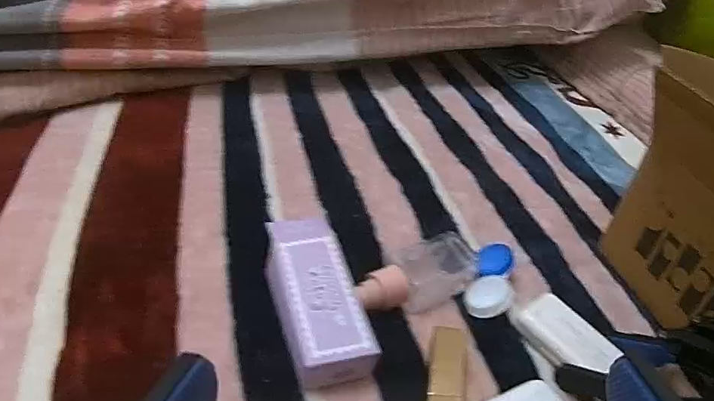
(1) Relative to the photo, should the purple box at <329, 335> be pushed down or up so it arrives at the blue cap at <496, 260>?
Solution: up
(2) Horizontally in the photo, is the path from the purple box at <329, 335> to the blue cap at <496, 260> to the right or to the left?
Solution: right
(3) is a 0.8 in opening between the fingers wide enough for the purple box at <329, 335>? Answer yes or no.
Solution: No.
